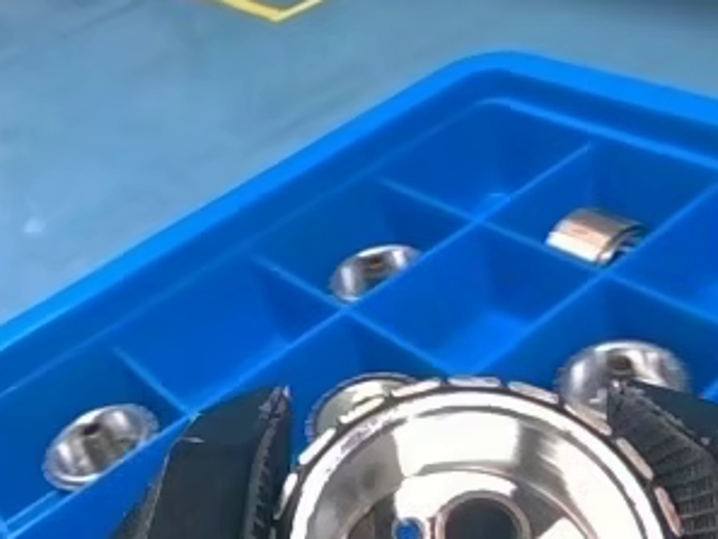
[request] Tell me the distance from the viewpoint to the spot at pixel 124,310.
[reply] around 29.3 cm
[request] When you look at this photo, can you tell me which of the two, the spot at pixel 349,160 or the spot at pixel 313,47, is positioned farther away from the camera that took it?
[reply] the spot at pixel 313,47
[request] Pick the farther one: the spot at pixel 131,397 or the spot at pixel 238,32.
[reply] the spot at pixel 238,32
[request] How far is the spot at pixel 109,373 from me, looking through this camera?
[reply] around 29.1 cm
